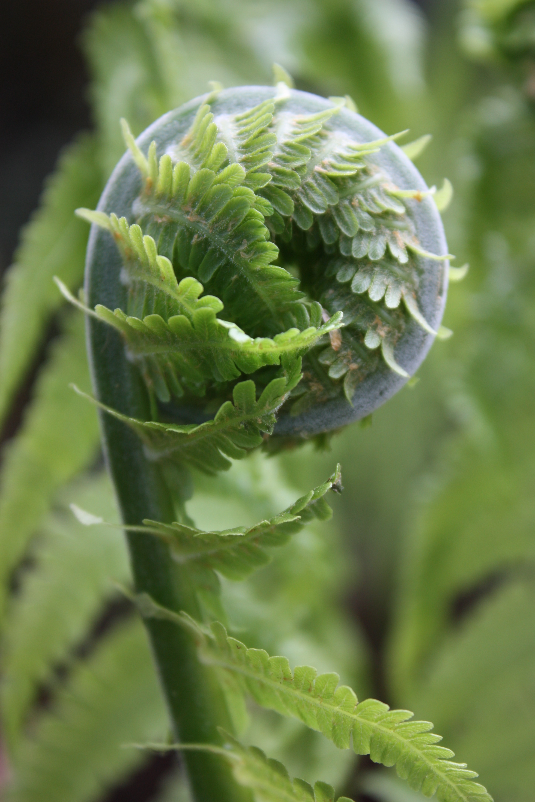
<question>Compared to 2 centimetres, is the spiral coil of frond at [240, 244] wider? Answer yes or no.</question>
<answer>Yes</answer>
